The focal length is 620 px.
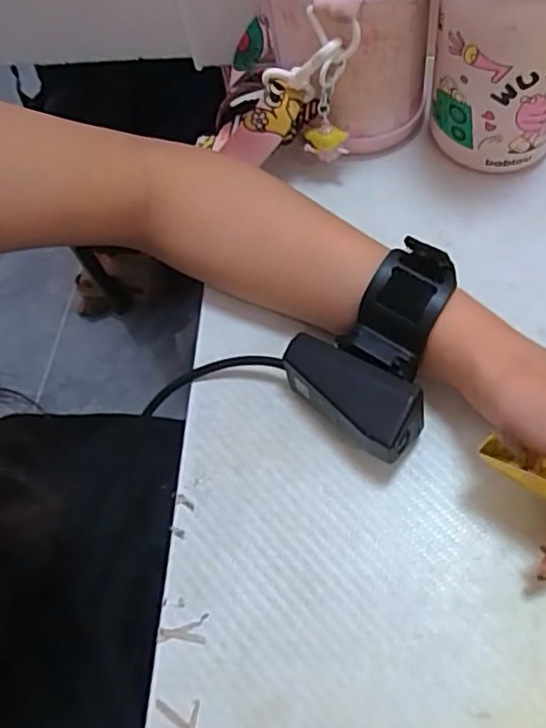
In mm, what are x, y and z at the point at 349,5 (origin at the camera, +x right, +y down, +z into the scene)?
(38, -183, 284)

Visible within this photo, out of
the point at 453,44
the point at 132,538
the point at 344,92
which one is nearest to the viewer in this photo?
the point at 453,44

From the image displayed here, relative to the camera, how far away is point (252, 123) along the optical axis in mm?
349

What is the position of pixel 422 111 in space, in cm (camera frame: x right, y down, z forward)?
(10.2, -17.2, 38.5)

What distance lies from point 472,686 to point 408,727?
0.03 m

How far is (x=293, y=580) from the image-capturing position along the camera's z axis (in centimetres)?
29.8

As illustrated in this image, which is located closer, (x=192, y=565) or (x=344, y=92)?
(x=192, y=565)

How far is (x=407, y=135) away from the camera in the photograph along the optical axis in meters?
0.39

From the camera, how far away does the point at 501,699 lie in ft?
0.86

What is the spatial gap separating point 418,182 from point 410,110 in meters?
0.05

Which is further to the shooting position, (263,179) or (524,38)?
(263,179)

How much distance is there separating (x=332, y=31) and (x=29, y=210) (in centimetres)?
17.2

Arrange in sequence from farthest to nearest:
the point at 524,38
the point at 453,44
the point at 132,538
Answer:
the point at 132,538 → the point at 453,44 → the point at 524,38

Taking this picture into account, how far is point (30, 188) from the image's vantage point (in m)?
0.29

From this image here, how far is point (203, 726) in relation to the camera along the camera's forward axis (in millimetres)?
281

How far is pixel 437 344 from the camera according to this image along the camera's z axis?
0.920 ft

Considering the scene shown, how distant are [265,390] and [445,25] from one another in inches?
8.55

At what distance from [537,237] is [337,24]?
168mm

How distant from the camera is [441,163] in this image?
38.3 cm

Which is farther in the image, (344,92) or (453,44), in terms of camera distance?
(344,92)

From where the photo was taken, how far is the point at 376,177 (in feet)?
1.27

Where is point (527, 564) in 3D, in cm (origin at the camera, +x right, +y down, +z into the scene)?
(11.4, 8.5, 28.2)

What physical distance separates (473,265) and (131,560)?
10.97 inches
